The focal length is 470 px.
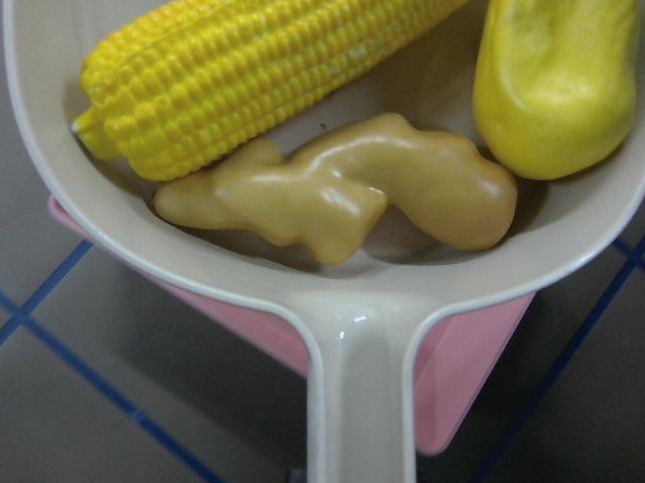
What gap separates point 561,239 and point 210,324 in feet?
1.073

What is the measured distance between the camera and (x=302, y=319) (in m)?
0.136

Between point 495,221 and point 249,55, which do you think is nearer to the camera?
point 249,55

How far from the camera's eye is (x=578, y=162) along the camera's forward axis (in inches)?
6.36

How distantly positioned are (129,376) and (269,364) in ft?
0.401

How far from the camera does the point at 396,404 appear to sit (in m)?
0.129

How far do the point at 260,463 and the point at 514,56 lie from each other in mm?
373

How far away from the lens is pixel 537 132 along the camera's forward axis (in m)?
0.158

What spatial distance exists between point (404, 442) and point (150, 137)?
4.65 inches

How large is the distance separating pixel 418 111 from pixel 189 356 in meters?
0.313

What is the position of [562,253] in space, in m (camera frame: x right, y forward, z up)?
(0.076, 0.149, -0.004)

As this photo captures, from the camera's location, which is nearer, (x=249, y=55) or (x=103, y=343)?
(x=249, y=55)

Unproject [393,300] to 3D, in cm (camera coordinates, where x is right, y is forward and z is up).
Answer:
(2.2, 14.9, -1.9)

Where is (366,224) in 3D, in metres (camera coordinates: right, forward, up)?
(0.016, 0.169, 0.006)

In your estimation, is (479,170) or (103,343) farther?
(103,343)

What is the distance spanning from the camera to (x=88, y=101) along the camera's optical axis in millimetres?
169

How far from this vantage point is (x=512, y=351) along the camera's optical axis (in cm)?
42.9

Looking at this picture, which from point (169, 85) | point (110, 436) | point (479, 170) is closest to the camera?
point (169, 85)

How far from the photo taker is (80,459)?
400mm

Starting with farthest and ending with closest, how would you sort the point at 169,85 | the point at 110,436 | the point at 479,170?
the point at 110,436, the point at 479,170, the point at 169,85

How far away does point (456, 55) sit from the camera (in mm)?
188

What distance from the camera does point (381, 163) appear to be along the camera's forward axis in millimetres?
168

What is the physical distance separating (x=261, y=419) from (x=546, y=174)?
0.330 meters
